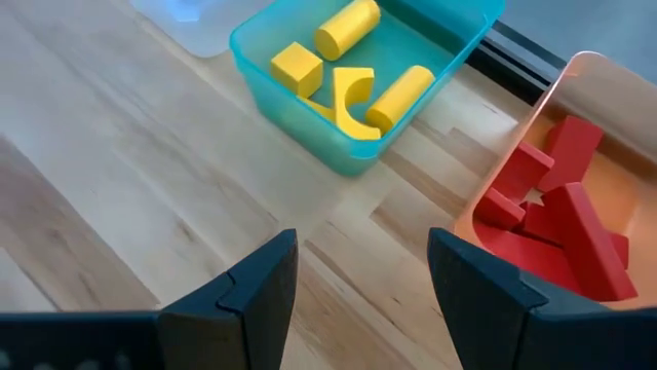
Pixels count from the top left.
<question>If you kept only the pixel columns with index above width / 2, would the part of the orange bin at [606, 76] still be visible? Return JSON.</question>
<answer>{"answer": "yes"}</answer>
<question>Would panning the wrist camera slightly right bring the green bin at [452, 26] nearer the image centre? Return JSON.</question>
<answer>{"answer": "yes"}</answer>
